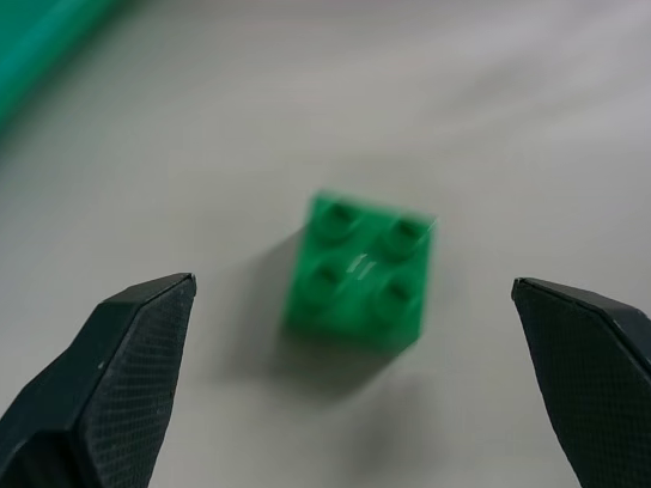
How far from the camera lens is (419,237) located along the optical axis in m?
0.122

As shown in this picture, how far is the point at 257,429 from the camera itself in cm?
11.4

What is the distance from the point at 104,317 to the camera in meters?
0.071

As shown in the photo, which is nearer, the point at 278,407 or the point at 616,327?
the point at 616,327

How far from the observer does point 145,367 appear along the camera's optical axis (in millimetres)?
72

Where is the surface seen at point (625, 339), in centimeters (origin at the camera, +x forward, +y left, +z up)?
(6.8, -4.4, -1.4)

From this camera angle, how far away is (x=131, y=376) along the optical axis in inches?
2.64

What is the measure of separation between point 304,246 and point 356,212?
0.64 inches

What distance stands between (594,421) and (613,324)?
1.5 cm

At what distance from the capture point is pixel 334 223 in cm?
12.4

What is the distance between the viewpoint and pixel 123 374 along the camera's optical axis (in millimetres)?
65

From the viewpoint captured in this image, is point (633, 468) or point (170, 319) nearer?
point (633, 468)

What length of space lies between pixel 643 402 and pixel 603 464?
1.4cm

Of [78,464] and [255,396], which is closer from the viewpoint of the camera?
[78,464]

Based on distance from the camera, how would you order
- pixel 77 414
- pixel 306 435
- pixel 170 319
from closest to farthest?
pixel 77 414
pixel 170 319
pixel 306 435

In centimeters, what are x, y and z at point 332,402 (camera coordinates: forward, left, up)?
(12.1, -0.2, -4.1)

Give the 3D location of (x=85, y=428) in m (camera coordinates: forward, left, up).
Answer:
(0.056, 0.029, -0.023)

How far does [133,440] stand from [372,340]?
67mm

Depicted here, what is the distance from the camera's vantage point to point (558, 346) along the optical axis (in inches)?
3.29

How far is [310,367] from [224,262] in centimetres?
3.8

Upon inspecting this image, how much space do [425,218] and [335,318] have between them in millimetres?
45

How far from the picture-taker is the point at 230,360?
0.399 feet

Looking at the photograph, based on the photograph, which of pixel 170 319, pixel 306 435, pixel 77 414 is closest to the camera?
pixel 77 414
